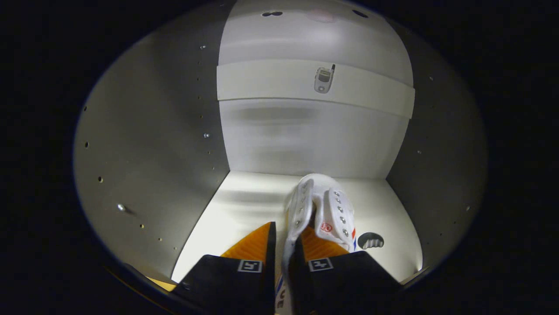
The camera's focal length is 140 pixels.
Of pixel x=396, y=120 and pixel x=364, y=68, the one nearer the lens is pixel x=364, y=68.
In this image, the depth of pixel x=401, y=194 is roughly 194 mm.
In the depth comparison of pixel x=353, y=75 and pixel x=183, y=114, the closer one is pixel x=183, y=114.
